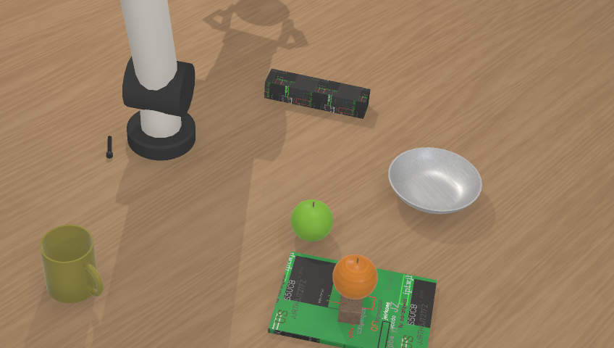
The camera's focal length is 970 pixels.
In terms of depth, which comes first from the camera: the book at [381, 311] or the box at [317, 93]? Tell me briefly.

The book is closest.

In terms of depth, which comes first from the camera: the mug at [73, 273] or the bowl at [434, 180]? Tell me briefly.

The mug is closest.

In terms of depth, which comes first from the camera: the surface at [552, 172] or the surface at [144, 307]? Tell me briefly.

The surface at [144, 307] is closest.

In terms of depth, which comes first from the camera: the surface at [74, 8] or the surface at [43, 242]? Tell me briefly.

The surface at [43, 242] is closest.

In terms of depth, which comes first from the camera: the surface at [283, 267] or the surface at [429, 126]? Tell me briefly.

The surface at [283, 267] is closest.

camera to the surface at [311, 59] distance pls
Tell me briefly.

Its depth is about 204cm.

Could you work out the distance between the surface at [552, 172] and the box at [317, 93]? Tell me briefly.

I get 47cm.

dist the book at [381, 311] to the surface at [43, 242]? Tell me briefly.

~53cm

